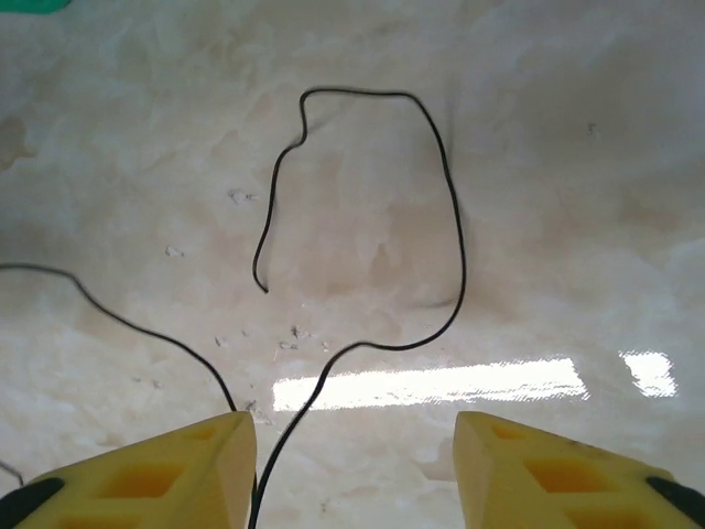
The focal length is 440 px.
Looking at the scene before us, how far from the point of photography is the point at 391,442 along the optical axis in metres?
0.207

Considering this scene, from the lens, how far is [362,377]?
0.206 metres

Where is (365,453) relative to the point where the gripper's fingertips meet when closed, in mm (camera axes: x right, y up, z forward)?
(6, -56, 120)

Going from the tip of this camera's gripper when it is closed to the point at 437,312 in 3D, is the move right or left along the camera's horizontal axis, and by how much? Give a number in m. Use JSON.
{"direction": "right", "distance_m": 0.036}

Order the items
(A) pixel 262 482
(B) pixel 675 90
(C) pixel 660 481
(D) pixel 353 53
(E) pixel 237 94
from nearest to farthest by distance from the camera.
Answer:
(C) pixel 660 481
(B) pixel 675 90
(D) pixel 353 53
(E) pixel 237 94
(A) pixel 262 482

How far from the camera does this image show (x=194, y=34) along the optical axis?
201 millimetres

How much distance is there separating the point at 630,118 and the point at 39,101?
291mm

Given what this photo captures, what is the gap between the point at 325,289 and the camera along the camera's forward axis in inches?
8.03

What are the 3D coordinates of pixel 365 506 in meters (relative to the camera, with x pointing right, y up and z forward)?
(0.006, -0.120, 0.219)

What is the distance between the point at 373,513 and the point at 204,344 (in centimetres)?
12.4

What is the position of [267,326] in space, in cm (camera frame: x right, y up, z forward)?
(-4.3, -2.9, 21.8)

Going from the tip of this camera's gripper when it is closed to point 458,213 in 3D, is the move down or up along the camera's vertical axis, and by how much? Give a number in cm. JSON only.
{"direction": "up", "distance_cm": 5.8}

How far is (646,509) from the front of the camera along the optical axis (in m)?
0.057

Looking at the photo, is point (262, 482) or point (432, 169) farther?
point (262, 482)

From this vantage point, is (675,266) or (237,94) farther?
(237,94)

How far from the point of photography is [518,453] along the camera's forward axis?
0.234 feet

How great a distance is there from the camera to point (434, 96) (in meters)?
0.173

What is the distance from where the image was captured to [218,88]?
203mm

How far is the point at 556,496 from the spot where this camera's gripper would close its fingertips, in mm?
44

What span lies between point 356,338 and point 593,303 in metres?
0.101

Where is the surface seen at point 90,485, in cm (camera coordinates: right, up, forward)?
(-3.9, -3.2, 6.3)

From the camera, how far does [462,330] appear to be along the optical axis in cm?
18.7

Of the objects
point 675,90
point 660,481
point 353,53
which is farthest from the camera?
point 353,53

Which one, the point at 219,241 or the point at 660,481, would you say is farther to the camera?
the point at 219,241

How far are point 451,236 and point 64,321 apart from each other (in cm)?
23.9

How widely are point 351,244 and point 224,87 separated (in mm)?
95

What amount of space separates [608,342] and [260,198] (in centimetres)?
16.1
